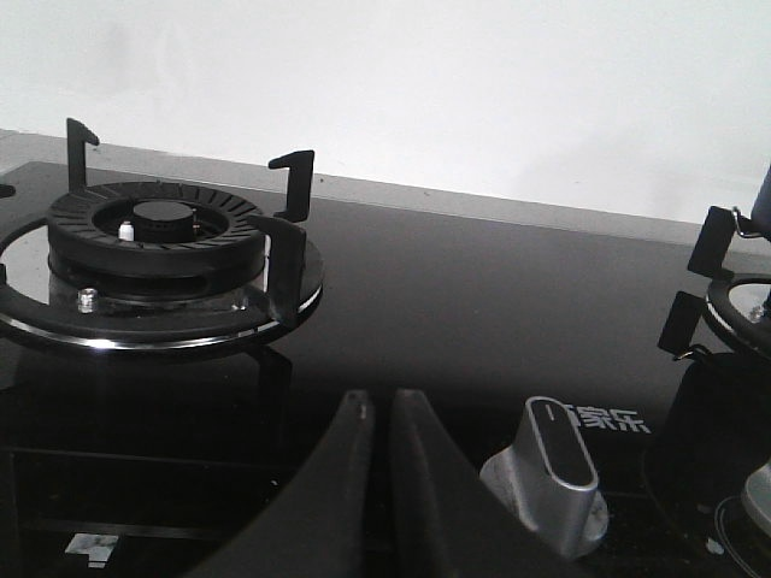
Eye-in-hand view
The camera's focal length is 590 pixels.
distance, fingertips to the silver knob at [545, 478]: 8.2 cm
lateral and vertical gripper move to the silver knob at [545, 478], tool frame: right by 4.8 cm; down by 4.9 cm
